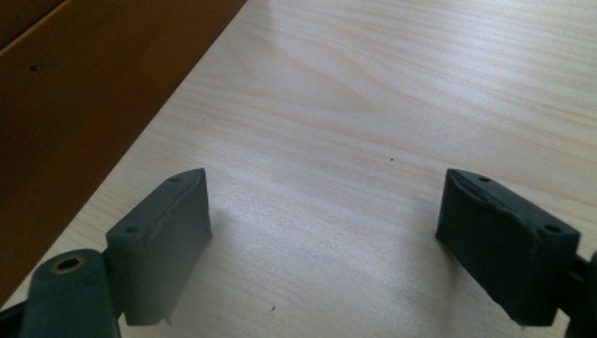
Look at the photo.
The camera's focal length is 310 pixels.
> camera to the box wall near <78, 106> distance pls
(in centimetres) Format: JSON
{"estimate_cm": 9.9}
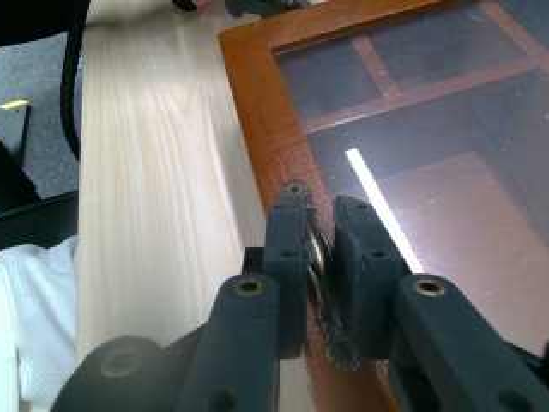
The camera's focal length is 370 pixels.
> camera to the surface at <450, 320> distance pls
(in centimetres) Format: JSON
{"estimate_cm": 6.1}
